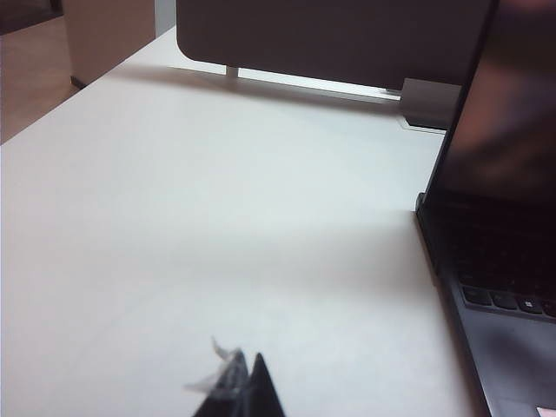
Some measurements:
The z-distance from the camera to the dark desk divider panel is 70.3 centimeters.
